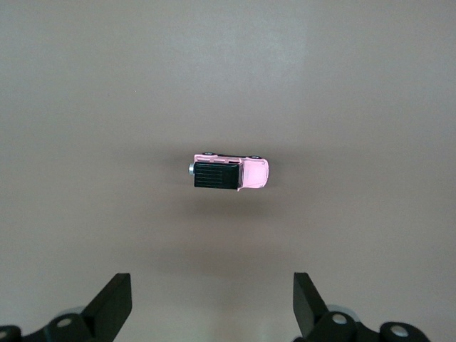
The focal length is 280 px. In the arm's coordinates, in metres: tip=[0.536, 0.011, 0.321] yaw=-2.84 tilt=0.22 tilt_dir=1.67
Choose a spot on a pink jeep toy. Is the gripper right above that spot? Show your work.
Pink jeep toy: at (219, 171)
Spot straight below the gripper: (230, 164)
Error right in the picture ~ -0.017 m
Error up in the picture ~ -0.010 m
Picture right, in the arm's axes = (cos(yaw), sin(yaw)) = (cos(-2.84), sin(-2.84)) = (-0.955, -0.297)
Picture up, in the arm's axes = (-sin(yaw), cos(yaw)) = (0.297, -0.955)
Move = error right * picture right + error up * picture up = -0.017 * (-0.955, -0.297) + (-0.010) * (0.297, -0.955) = (0.013, 0.015) m
New position = tip + move = (0.536, 0.011) + (0.013, 0.015) = (0.549, 0.026) m
Length of the move = sqrt(0.013**2 + 0.015**2) = 0.01985 m
Lined up (within 0.02 m)? 0.01985 < 0.02, so yes
